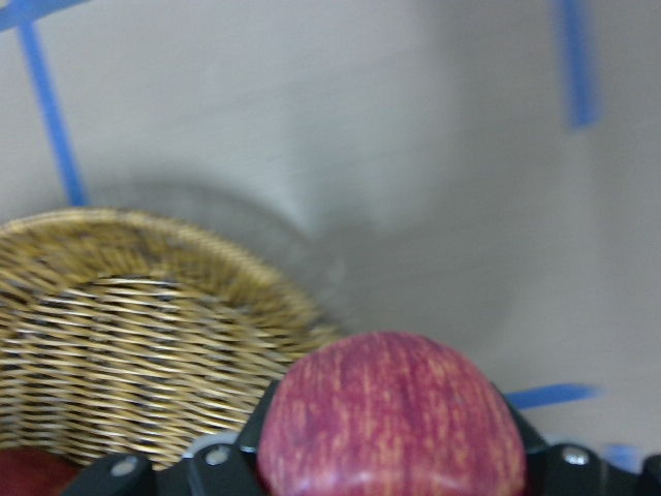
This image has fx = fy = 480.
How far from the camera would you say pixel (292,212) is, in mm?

233 millimetres

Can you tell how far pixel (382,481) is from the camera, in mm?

96 millimetres

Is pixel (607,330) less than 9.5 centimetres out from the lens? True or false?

false

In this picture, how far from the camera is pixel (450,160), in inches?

8.7 inches

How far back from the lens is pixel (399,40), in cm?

21.3 centimetres

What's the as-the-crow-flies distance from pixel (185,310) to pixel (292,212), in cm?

7.2 centimetres

